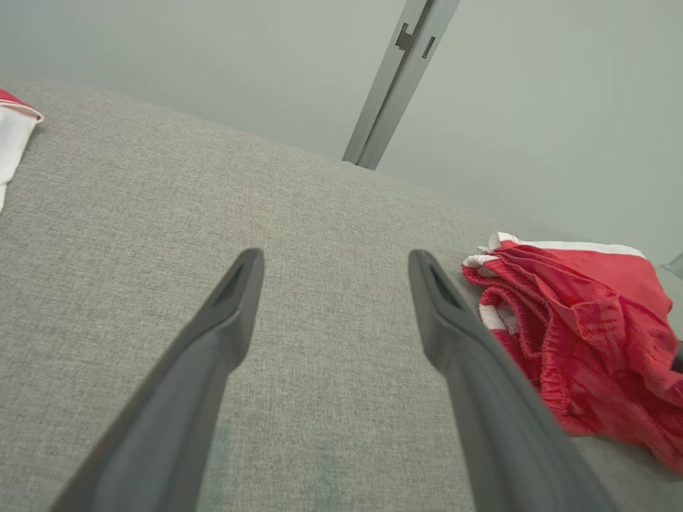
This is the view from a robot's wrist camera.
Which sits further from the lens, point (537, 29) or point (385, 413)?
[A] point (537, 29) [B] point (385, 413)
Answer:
A
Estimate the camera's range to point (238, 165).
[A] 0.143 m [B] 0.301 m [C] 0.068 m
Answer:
B
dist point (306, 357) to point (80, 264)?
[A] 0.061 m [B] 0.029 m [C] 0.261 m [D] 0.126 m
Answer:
D
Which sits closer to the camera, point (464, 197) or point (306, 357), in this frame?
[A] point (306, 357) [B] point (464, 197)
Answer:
A
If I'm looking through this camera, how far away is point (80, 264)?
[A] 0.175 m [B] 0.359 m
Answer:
A
